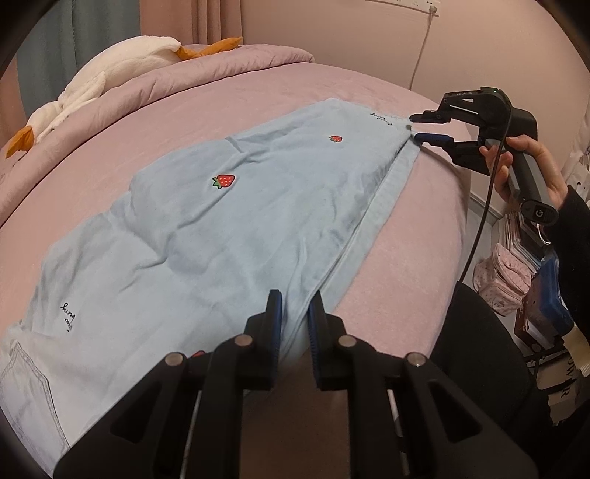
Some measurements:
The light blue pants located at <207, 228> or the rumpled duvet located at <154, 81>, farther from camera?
It's the rumpled duvet.
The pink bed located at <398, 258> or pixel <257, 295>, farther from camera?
It's the pink bed located at <398, 258>.
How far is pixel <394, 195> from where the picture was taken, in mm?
Its depth is about 192 millimeters.
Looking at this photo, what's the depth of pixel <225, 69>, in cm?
48.4 centimeters, roughly.
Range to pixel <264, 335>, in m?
Its depth is about 0.081 meters.
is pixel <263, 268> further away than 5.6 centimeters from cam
Yes
